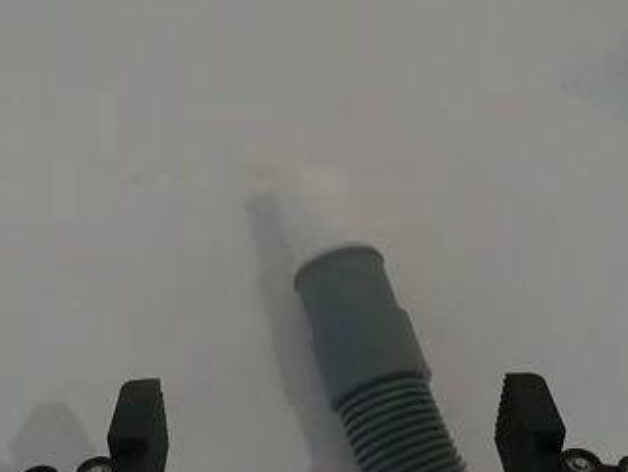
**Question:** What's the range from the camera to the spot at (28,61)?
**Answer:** 26.2 cm

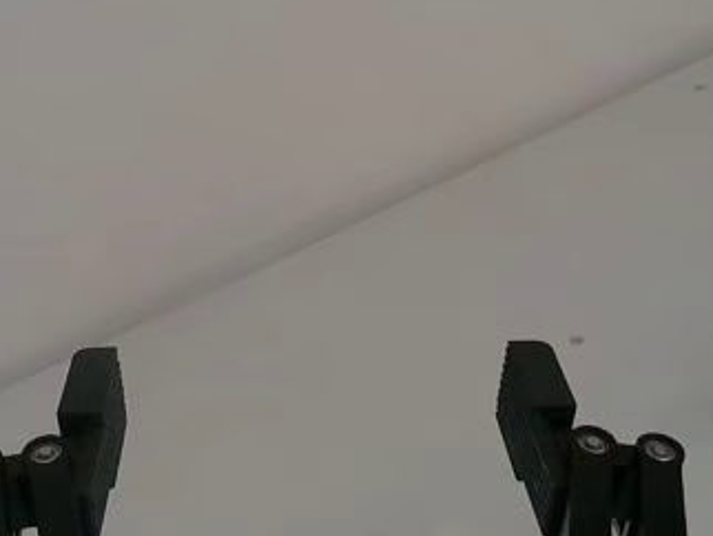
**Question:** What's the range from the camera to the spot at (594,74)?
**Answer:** 55.6 cm

